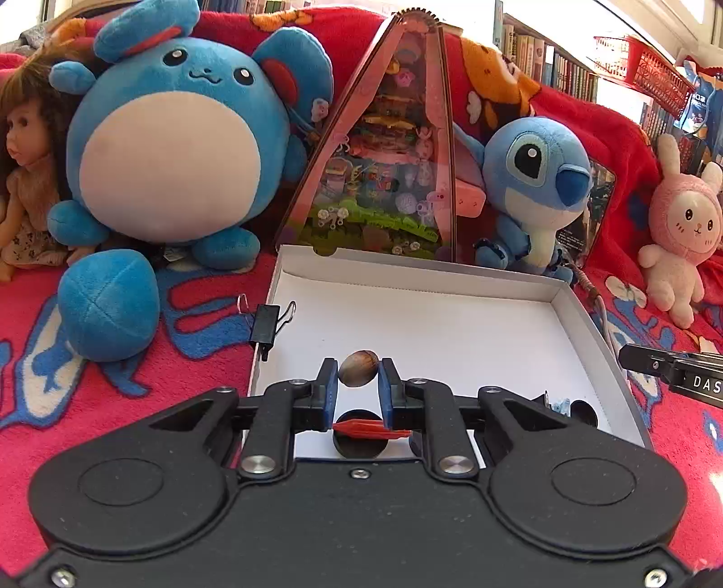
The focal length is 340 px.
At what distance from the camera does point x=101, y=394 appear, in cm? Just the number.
17.1
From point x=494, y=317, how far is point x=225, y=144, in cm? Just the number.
28.1
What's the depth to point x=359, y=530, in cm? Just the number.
4.3
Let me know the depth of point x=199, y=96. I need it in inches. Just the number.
7.7
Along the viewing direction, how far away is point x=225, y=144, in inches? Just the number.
8.6
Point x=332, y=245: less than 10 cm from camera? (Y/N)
N
